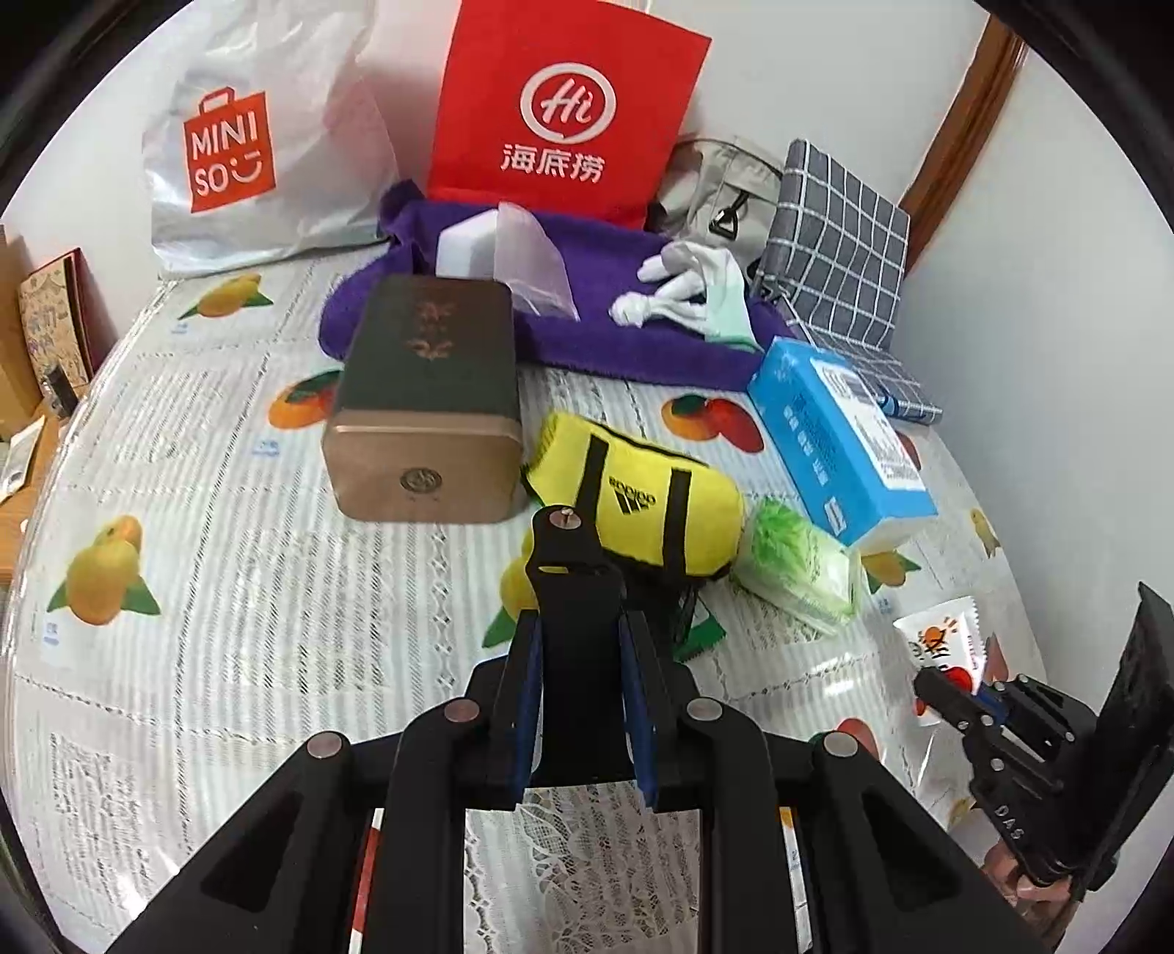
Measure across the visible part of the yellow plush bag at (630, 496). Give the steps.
True size ≈ 10.6 cm
Opposite edges: (535, 454), (737, 544)
Size in pixels = √((737 − 535)² + (544 − 454)²) = 221 px
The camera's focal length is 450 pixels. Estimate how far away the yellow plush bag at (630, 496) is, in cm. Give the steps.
Depth = focal length × true size / size in pixels = 450 × 10.6 / 221 = 21.6 cm
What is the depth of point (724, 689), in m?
0.194
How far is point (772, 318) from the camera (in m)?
0.363
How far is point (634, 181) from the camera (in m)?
0.358
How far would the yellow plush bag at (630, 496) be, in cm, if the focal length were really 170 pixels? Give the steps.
Depth = focal length × true size / size in pixels = 170 × 10.6 / 221 = 8.2 cm
